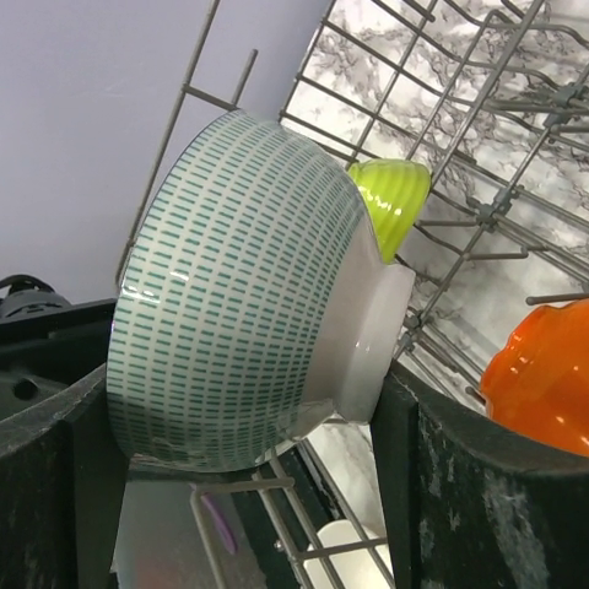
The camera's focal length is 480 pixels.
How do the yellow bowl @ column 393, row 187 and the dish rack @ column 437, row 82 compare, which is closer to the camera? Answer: yellow bowl
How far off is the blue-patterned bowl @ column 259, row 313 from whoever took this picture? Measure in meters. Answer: 0.105
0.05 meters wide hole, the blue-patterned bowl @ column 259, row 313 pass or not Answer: no
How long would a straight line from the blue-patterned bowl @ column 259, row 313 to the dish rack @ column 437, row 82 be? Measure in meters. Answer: 0.437
